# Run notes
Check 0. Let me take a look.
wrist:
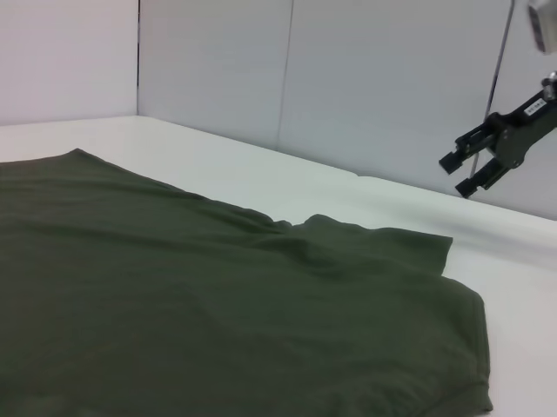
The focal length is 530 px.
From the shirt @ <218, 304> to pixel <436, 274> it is 23.5 cm.
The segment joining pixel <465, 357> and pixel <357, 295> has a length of 11.1 cm.
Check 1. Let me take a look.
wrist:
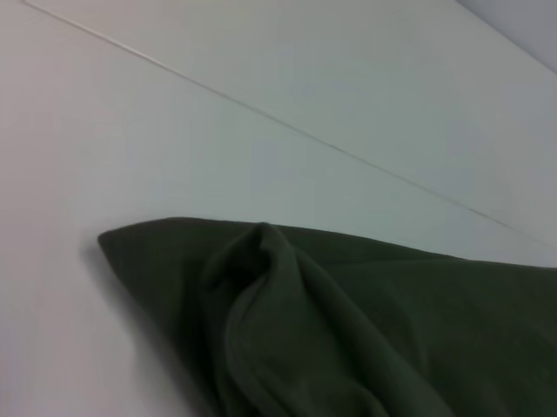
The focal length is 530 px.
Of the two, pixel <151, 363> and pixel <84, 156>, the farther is pixel <84, 156>.
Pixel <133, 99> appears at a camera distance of 27.6 cm.
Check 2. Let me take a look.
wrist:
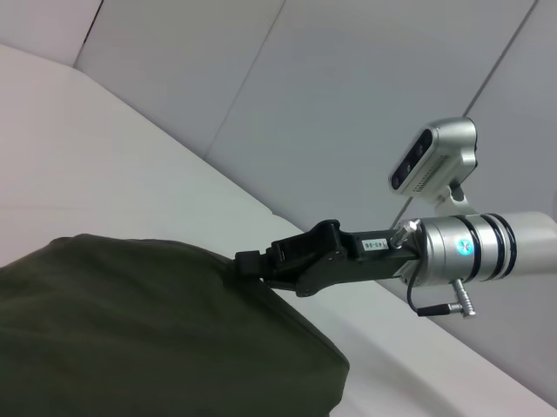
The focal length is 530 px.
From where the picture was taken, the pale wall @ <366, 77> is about 88.4 cm away.
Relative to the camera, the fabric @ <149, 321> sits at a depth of 39.6 cm.
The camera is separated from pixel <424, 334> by 75.7 cm.
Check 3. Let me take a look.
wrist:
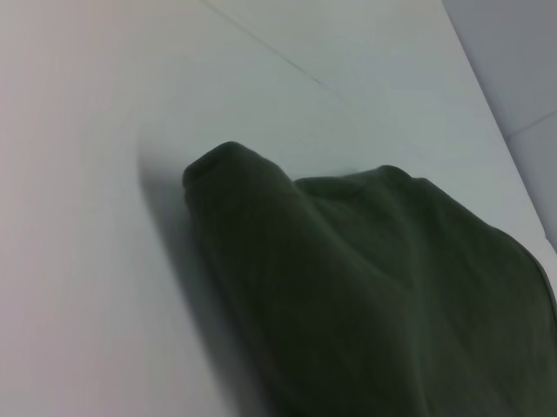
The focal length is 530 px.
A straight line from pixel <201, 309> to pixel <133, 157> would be 6.8 cm long.
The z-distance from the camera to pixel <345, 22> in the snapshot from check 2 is 89.6 cm.
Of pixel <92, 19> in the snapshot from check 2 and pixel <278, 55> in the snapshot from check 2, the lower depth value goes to pixel <278, 55> in the snapshot from check 2.
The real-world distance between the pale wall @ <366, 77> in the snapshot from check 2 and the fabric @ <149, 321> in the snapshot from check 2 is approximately 62.6 cm.
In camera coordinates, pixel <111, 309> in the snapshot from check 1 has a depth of 19.6 cm.
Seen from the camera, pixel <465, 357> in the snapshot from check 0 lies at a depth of 42.1 cm.
